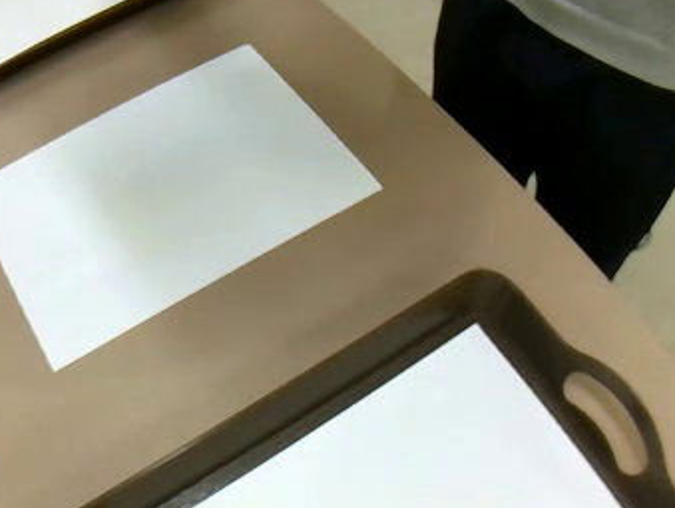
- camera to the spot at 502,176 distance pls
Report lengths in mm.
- approximately 594 mm
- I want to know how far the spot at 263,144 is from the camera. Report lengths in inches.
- approximately 23.8 in
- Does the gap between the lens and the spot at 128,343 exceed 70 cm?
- no
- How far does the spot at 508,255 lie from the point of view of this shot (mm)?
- approximately 555 mm
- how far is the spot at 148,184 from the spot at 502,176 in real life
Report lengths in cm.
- approximately 29.6 cm
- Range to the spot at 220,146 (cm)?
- approximately 60.4 cm
